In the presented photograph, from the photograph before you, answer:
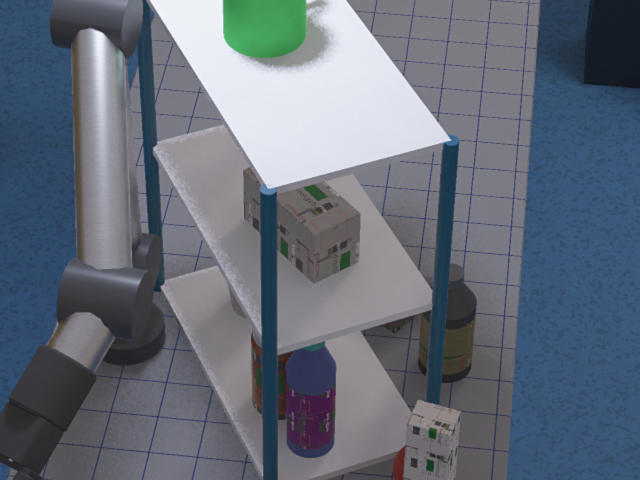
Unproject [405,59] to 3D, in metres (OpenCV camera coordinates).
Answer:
(0.122, -0.257, 2.847)

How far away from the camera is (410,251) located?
2.544m

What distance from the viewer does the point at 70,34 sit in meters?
2.058

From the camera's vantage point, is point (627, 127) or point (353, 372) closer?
point (353, 372)

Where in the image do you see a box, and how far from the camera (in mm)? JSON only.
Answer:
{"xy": [310, 227], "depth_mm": 2119}

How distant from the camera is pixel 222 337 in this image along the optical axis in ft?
7.910

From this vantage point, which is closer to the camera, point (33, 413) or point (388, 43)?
point (33, 413)

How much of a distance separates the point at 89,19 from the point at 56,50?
2357 mm

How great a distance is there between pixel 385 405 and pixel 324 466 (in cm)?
11.9

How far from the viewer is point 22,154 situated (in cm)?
410.5

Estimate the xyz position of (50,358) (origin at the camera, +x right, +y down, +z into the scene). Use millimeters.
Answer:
(-262, 115, 1942)

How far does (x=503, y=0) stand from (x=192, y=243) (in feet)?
2.281

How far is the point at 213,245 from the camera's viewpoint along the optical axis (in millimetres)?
2204

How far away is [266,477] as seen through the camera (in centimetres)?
220.4

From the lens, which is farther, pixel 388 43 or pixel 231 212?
pixel 388 43

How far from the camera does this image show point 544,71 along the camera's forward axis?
4.336 metres

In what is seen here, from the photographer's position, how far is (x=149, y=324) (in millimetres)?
2390

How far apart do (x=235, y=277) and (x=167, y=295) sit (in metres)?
0.315
